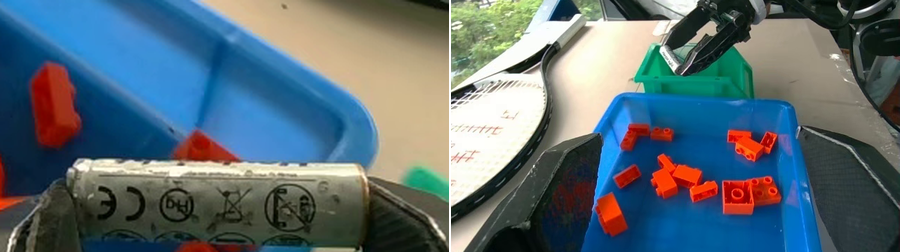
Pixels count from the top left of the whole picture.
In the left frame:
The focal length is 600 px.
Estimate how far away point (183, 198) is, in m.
0.096
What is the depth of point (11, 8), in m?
0.251
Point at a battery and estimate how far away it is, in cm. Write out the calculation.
Pixel: (216, 203)
Edge pixels: (216, 243), (218, 162)
Apparent span = √((218 − 216)² + (243 − 162)²) = 81 px
True span ≈ 1.3 cm
Distance from the camera = focal length × true span ÷ apparent span = 600 × 1.3 ÷ 81 = 9.6 cm
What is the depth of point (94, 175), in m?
0.098
